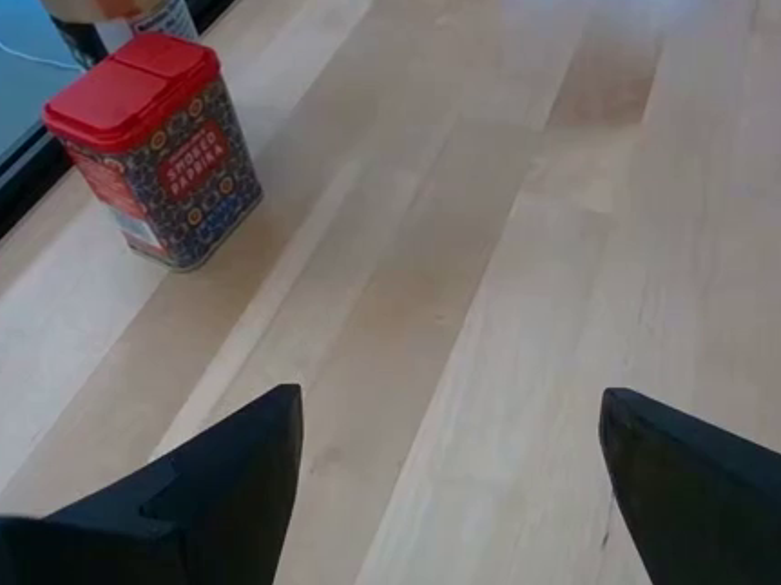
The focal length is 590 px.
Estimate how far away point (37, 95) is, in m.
1.882
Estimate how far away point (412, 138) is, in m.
0.322
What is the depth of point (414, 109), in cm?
33.5
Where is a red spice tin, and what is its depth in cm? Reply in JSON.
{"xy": [144, 118], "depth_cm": 22.3}
